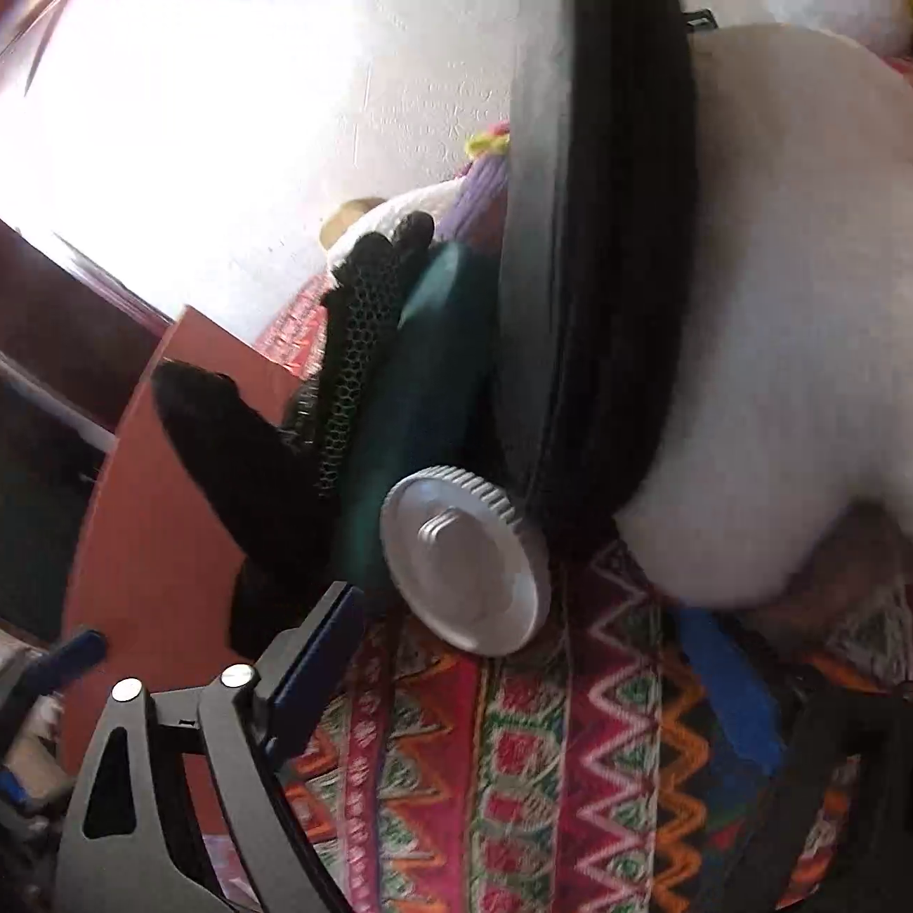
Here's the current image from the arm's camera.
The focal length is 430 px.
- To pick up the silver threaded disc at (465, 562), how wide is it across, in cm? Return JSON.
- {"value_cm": 5.8}
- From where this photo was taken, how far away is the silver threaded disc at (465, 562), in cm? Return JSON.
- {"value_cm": 11.9}
